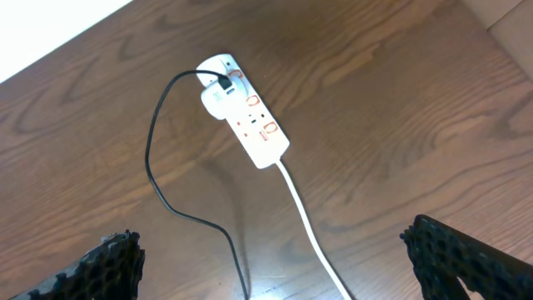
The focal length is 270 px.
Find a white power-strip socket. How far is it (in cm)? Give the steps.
Position in the image: (254, 125)
Edges: (226, 120), (260, 98)
Span in the image = √((260 − 226)² + (120 − 98)²) = 40 px
Physical span ≈ 6.7 cm
Distance = focal length × physical span / span in the image = 270 × 6.7 / 40 = 45.2 cm
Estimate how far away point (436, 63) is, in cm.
44.2
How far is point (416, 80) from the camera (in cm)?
44.2
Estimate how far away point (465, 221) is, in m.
0.41
